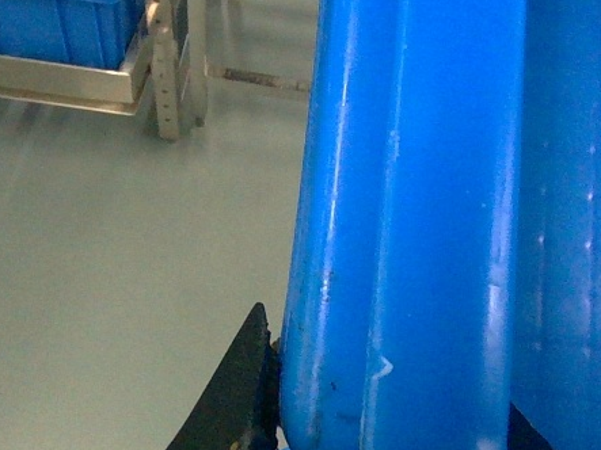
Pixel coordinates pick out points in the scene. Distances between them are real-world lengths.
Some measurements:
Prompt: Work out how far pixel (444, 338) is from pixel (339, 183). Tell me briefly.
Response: Roughly 0.023 metres.

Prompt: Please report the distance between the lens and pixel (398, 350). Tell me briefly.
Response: 0.063 metres or so.

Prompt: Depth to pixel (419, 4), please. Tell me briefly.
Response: Depth: 0.066 metres.

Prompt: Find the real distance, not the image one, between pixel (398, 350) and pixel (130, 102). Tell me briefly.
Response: Around 1.075 metres, point to point.

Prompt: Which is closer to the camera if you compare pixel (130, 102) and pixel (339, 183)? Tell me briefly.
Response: Closer: pixel (339, 183)

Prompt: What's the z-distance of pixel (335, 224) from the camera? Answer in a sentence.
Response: It's roughly 0.070 metres from the lens.

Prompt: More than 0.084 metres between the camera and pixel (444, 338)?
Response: No

